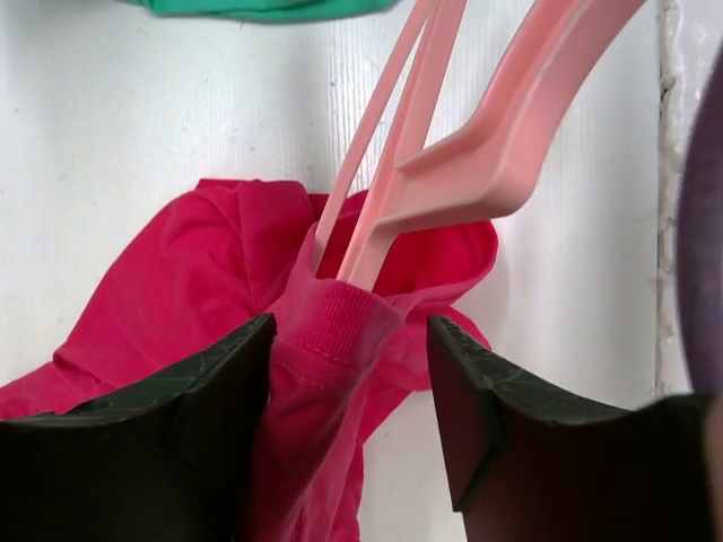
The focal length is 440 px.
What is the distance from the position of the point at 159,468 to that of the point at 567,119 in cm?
34.3

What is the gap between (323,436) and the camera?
0.395ft

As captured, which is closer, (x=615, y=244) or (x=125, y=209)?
(x=615, y=244)

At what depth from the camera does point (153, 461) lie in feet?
0.218

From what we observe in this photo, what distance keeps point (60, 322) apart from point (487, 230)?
1.246 ft

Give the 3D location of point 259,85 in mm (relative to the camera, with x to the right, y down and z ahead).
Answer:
(-86, -156, 358)

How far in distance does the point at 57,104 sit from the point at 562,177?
0.431 metres

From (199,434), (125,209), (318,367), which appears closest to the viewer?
(199,434)

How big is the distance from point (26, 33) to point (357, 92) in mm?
307

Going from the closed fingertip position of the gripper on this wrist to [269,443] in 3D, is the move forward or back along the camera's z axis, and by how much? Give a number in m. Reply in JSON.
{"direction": "back", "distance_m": 0.030}

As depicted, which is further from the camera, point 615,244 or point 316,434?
point 615,244

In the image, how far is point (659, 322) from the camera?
317mm

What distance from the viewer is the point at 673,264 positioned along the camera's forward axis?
31.3 centimetres

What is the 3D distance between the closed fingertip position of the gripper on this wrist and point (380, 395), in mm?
194

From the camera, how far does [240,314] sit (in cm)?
32.7

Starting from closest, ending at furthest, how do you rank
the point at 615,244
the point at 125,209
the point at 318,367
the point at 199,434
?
the point at 199,434
the point at 318,367
the point at 615,244
the point at 125,209

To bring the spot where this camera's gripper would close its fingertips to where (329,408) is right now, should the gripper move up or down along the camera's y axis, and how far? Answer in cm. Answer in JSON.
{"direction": "down", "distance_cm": 1.9}

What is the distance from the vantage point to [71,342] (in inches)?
13.68

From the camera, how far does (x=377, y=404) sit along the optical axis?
1.099 ft

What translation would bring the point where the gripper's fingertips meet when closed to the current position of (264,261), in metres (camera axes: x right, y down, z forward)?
(-0.067, -0.028, 0.175)

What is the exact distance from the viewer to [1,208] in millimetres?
403

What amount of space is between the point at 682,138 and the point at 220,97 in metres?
0.351

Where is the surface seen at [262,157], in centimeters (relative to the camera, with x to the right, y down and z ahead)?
(-8.3, -9.8, 36.0)

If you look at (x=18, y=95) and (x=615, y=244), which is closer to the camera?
(x=615, y=244)

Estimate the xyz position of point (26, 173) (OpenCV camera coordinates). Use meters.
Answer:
(-0.307, -0.094, 0.397)

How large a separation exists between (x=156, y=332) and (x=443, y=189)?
29.6 cm

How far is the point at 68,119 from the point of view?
387 mm
